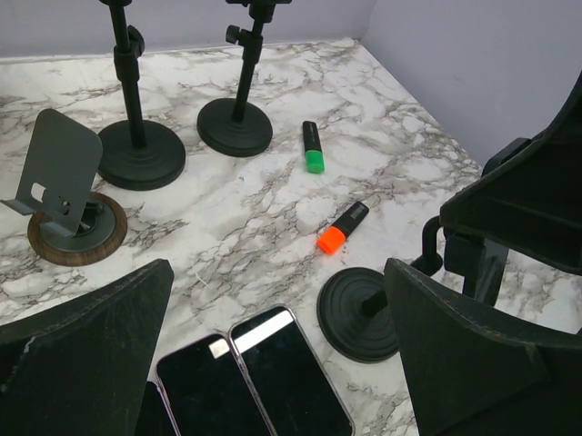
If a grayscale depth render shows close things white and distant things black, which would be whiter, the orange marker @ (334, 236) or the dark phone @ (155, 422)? the dark phone
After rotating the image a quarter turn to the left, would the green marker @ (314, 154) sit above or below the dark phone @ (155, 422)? above
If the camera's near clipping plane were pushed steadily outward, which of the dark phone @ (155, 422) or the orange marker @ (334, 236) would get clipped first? the dark phone
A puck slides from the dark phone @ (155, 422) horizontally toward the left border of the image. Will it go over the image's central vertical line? no
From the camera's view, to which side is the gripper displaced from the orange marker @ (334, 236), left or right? left
